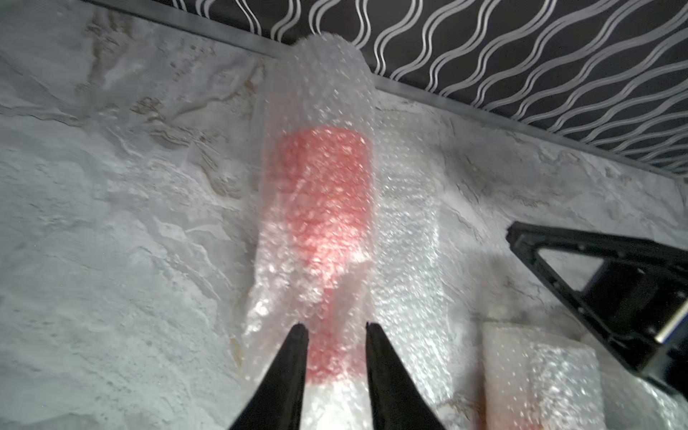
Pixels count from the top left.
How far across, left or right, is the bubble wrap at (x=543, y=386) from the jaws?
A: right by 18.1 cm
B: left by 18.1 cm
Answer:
A: right by 18.1 cm
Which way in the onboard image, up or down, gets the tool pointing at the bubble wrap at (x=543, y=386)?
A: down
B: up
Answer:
A: down
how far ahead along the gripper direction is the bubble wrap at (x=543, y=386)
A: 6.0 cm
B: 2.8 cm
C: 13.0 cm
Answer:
A: 6.0 cm
